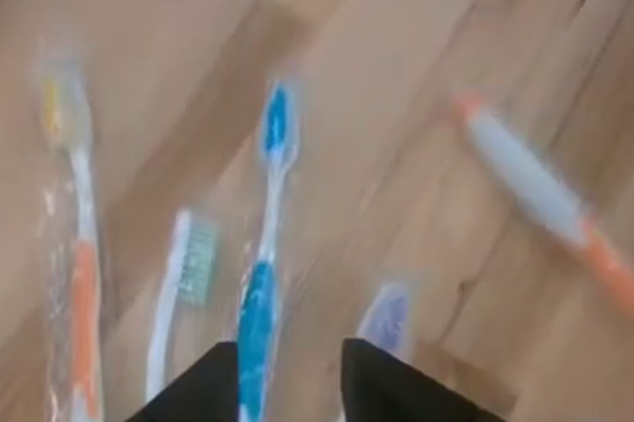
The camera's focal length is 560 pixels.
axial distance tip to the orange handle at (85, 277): 9 cm
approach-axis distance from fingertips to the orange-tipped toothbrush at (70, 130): 12 cm
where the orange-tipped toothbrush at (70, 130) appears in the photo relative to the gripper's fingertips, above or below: above
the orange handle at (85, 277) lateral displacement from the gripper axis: 7 cm left
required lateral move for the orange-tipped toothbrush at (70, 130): left
